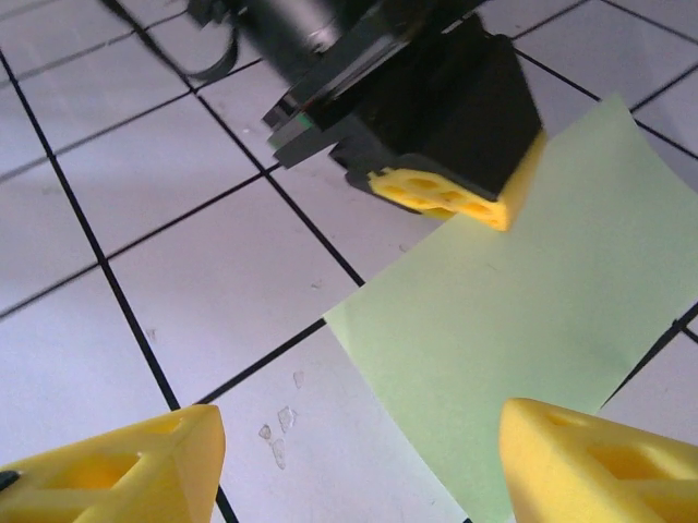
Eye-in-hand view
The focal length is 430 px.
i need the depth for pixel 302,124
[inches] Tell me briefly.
Depth: 5.8 inches.
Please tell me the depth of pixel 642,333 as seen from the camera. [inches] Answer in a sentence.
The depth is 7.5 inches.
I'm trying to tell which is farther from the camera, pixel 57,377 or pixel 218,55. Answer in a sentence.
My answer is pixel 218,55.
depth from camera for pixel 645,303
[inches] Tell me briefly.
Roughly 7.8 inches from the viewpoint.
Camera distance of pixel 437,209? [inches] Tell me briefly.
About 7.1 inches.
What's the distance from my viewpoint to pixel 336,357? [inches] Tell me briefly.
Depth: 7.6 inches.
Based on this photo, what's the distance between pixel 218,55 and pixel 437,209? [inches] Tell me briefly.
Around 9.3 inches, point to point.
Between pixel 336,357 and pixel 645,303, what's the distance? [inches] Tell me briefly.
roughly 5.7 inches
